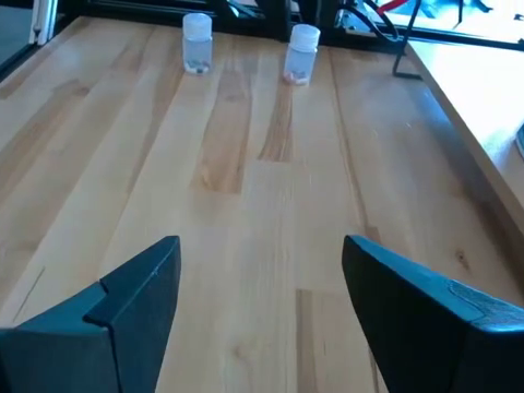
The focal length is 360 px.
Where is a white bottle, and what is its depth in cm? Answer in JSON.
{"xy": [300, 56], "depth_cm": 41.0}
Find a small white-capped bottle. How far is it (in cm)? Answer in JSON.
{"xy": [197, 21], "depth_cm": 39.5}
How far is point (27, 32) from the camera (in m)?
0.47
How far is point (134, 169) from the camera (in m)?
0.30
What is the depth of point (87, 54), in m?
0.45
